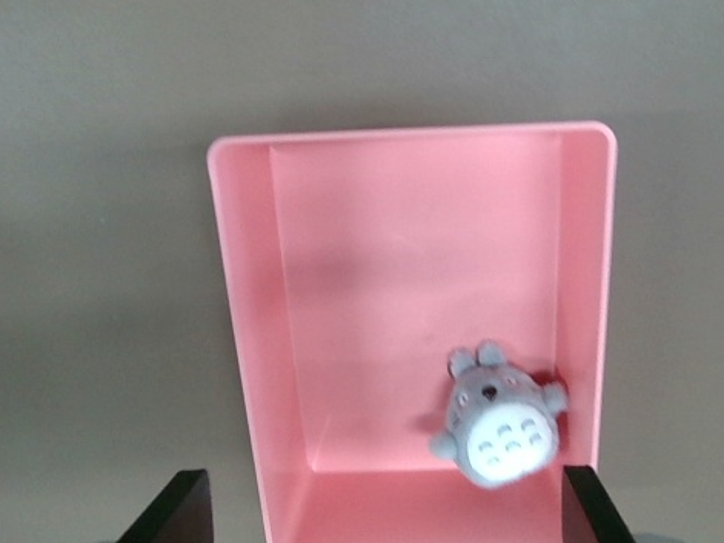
As seen in the photo, from the pink bin at [383, 249] the gripper is off to the right.
Carrying the pink bin at [383, 249] to the grey plush toy means a horizontal move to the right in the frame.
the on-screen vertical direction for getting the grey plush toy to the pink bin at [383, 249] is up
